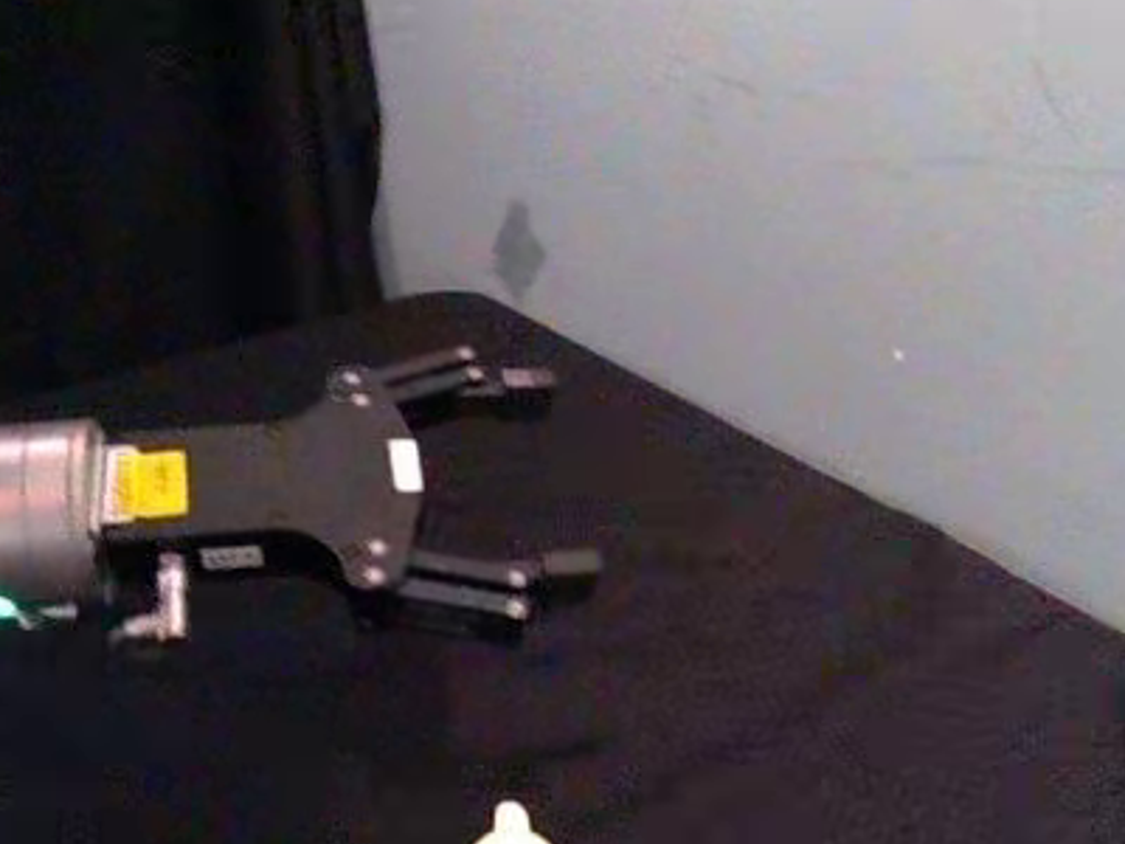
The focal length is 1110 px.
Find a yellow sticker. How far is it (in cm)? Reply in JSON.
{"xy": [144, 482], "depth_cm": 33.4}
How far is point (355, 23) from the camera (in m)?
0.866
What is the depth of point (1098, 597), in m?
0.466
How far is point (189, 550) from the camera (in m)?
0.329
